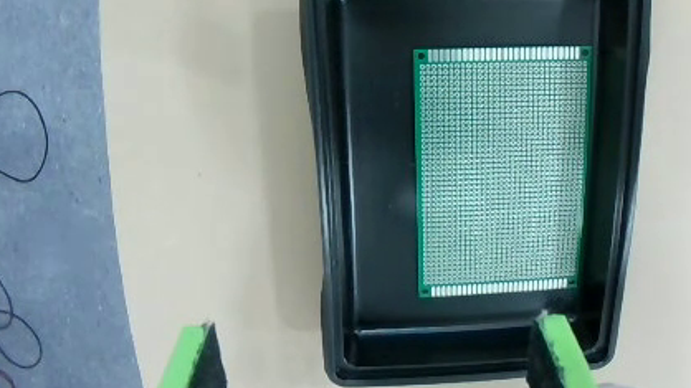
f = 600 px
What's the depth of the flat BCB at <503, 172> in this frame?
I'd estimate 26.4 centimetres.
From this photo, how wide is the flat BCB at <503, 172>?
Close to 7.9 centimetres.
